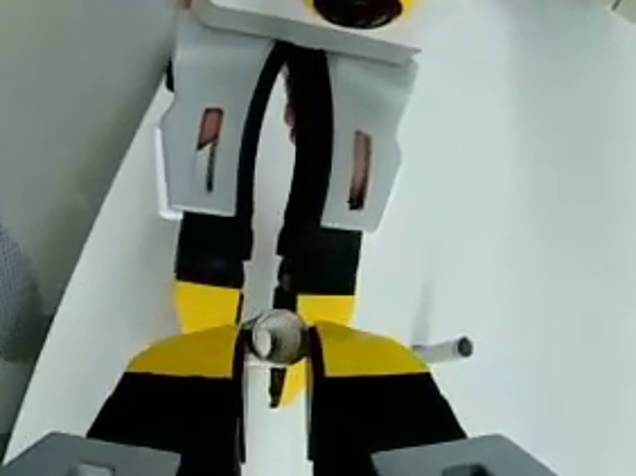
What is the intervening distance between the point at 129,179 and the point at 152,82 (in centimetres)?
8.1

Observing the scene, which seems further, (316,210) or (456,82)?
(456,82)

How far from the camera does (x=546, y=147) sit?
1.248 feet

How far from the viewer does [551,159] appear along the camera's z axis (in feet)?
1.236

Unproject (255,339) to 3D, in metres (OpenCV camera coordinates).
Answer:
(-0.016, 0.028, 0.129)

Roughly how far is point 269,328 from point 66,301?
0.172 metres

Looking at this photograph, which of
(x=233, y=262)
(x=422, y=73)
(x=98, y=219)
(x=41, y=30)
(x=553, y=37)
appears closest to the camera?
(x=233, y=262)

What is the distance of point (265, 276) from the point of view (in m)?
0.283

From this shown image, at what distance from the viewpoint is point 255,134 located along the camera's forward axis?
15.0 centimetres

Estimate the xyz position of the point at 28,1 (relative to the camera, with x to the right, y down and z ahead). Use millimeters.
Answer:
(-154, -119, 197)

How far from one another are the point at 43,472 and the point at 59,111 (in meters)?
0.245

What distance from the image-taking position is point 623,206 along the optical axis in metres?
0.385

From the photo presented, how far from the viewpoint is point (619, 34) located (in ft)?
1.606

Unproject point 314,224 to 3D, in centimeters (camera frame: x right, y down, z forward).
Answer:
(-0.1, -0.4, 15.5)

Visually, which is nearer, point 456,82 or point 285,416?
point 285,416

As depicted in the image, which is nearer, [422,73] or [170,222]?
[170,222]

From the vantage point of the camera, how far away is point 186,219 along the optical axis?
14.3 cm

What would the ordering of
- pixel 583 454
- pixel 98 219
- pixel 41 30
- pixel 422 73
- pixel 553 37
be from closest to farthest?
pixel 41 30 < pixel 98 219 < pixel 583 454 < pixel 422 73 < pixel 553 37

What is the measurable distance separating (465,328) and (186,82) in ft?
0.804

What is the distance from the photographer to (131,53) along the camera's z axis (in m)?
0.286

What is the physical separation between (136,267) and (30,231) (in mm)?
67

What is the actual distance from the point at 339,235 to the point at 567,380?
0.858ft

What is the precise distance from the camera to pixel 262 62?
0.141 metres
